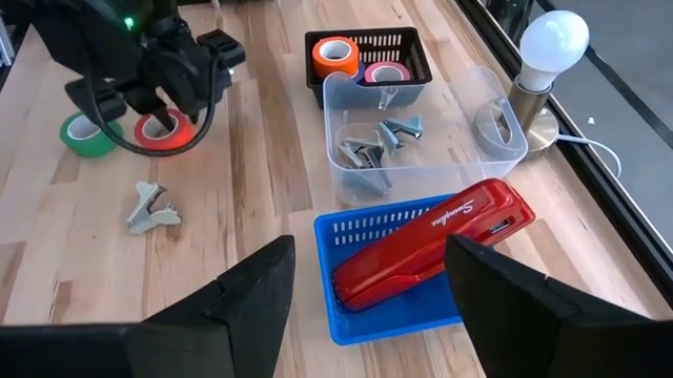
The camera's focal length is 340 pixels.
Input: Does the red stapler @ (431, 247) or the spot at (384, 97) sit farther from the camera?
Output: the spot at (384, 97)
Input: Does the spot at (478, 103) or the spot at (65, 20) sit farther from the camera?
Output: the spot at (478, 103)
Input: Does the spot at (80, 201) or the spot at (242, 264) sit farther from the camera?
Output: the spot at (80, 201)
